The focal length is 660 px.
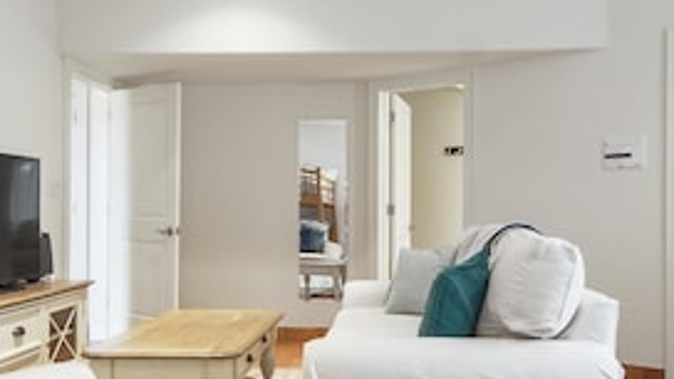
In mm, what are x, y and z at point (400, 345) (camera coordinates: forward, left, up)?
(2003, -196, -480)

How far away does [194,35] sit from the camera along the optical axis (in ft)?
14.1

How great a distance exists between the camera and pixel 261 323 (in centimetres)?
309

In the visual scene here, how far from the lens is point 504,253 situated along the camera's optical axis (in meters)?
2.33

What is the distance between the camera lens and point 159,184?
4906mm

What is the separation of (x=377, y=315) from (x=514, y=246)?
3.28 ft

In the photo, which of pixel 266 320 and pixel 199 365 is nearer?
pixel 199 365

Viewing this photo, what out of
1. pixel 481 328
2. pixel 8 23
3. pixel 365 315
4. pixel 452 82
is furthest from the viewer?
pixel 452 82

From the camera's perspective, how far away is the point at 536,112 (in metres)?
4.33

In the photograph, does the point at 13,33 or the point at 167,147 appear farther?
the point at 167,147

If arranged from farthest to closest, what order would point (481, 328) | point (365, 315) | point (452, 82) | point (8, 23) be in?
1. point (452, 82)
2. point (8, 23)
3. point (365, 315)
4. point (481, 328)

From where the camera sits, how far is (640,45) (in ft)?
13.1

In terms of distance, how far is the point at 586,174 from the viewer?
4.14 meters

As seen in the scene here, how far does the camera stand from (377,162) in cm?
518

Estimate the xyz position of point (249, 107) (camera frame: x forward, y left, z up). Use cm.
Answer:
(552, 72, 67)

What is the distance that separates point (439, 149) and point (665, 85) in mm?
2455

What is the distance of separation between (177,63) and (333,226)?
185cm

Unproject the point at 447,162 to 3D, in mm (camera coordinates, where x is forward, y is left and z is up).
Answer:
(6084, -1027, 243)

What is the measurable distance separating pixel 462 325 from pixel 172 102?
320 centimetres

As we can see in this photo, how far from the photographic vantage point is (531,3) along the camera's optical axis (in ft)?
13.5

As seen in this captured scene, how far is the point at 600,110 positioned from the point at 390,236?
6.14ft

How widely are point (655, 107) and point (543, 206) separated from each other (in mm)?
892

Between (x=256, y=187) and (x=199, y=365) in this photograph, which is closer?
(x=199, y=365)
